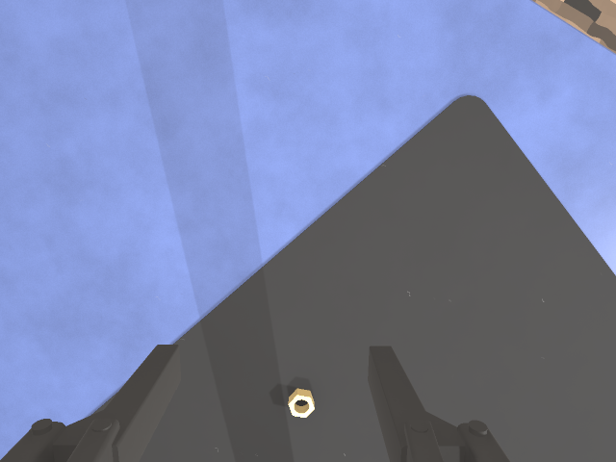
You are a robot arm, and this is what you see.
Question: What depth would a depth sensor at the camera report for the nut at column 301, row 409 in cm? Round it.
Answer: About 35 cm

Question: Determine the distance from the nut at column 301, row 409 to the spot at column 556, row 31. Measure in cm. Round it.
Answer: About 35 cm

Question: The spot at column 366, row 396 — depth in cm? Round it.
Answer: About 36 cm

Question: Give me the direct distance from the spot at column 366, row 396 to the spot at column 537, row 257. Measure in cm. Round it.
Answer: About 18 cm

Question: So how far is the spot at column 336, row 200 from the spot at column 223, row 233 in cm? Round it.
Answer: About 9 cm

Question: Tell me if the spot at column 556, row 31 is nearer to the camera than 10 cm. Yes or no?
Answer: No

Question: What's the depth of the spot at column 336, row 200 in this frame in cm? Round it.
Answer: About 33 cm

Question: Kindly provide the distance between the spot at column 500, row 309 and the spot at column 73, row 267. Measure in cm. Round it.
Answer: About 35 cm

